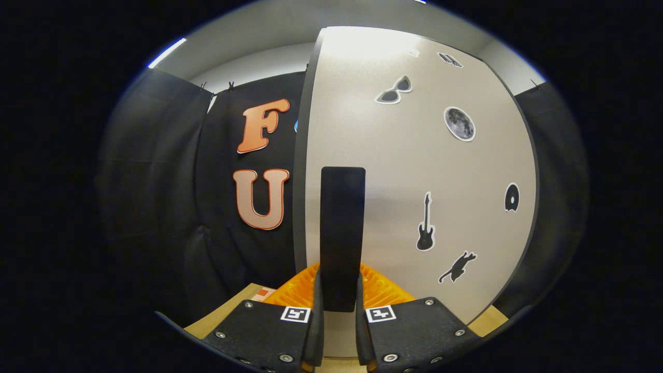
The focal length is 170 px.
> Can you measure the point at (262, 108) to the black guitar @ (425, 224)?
Approximately 92.4 cm.
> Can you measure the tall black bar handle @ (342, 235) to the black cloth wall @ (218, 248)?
Approximately 90.7 cm.
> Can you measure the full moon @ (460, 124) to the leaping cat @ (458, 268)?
Approximately 18.2 cm.
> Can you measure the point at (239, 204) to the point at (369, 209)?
Approximately 73.6 cm.
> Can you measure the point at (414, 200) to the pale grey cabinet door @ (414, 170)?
Approximately 3.0 cm.
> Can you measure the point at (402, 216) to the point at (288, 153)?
Approximately 63.5 cm.
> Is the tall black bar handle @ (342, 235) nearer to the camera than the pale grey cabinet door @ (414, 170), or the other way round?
The tall black bar handle.
